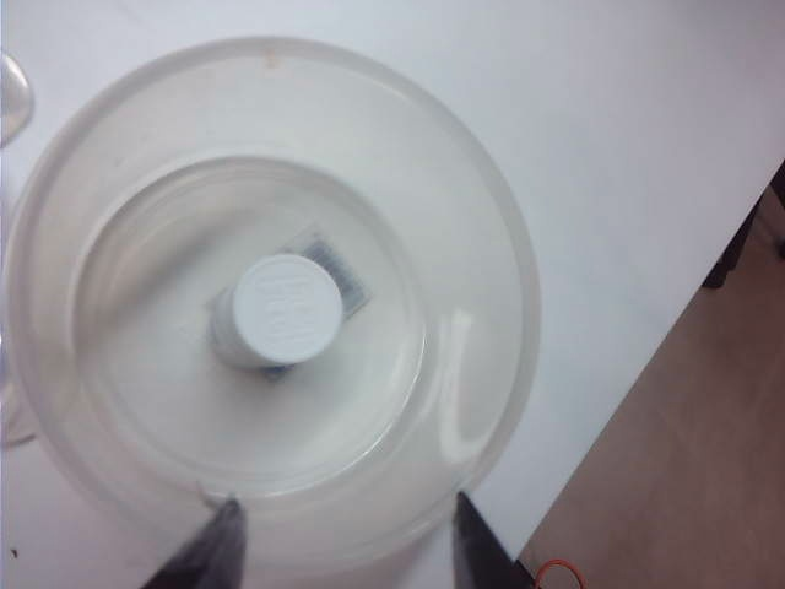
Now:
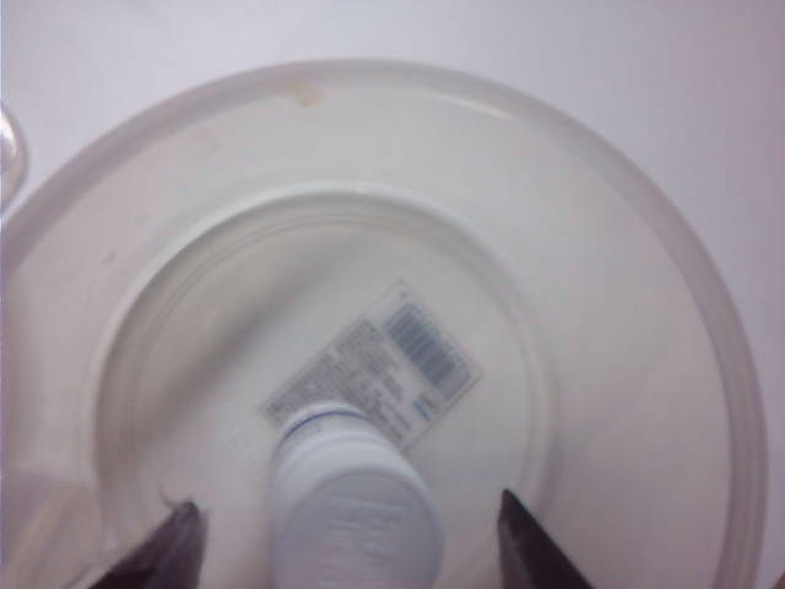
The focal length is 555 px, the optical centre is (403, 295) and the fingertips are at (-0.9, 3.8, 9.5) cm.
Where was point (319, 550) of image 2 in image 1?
[264, 315]
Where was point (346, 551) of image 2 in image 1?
[282, 312]
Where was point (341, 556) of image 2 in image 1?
[280, 315]
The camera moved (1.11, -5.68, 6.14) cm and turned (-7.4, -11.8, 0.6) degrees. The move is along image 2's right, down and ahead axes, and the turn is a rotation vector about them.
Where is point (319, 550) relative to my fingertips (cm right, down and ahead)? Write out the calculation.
Same point in image 1: (264, 315)
Lens distortion: small
Without the rotation = (264, 315) rotated by (7.4, 11.8, -0.6) degrees = (381, 244)
Disparity in y = 244 - 550 = -306 px
Pixels from centre = 244 - 295 = -51 px
Depth = (focal length · move down - pixels from centre · move ahead) / disparity = (555 · (-5.68) - (-51) · 6.14) / (-306) = (-3152.4 - (-313.14)) / (-306) = -2839.26 / (-306) = 9.3 cm
Right of the camera = (x - centre x) · depth / focal length = (319 - 403) · 9.3 / 555 = -1.4 cm
Down from the camera = (y - centre y) · depth / focal length = (550 - 295) · 9.3 / 555 = 4.3 cm
Offset = (right, down, depth) - fingertips = (-1.4, 4.3, 9.3) - (-0.9, 3.8, 9.5) = (-0.5, 0.5, -0.2) cm
Would closing now pinch that exact spot? yes
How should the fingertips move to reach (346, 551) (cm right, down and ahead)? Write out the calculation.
Same point in image 1: (282, 312)
Lens distortion: small
Without the rotation = (282, 312) rotated by (7.4, 11.8, -0.6) degrees = (398, 241)
Disparity in y = 241 - 551 = -310 px
Pixels from centre = 241 - 295 = -54 px
Depth = (focal length · move down - pixels from centre · move ahead) / disparity = (555 · (-5.68) - (-54) · 6.14) / (-310) = (-3152.4 - (-331.56)) / (-310) = -2820.84 / (-310) = 9.1 cm
Right of the camera = (x - centre x) · depth / focal length = (346 - 403) · 9.1 / 555 = -0.9 cm
Down from the camera = (y - centre y) · depth / focal length = (551 - 295) · 9.1 / 555 = 4.2 cm
Offset = (right, down, depth) - fingertips = (-0.9, 4.2, 9.1) - (-0.9, 3.8, 9.5) = (0.0, 0.4, -0.4) cm
Would closing now pinch that exact spot? yes
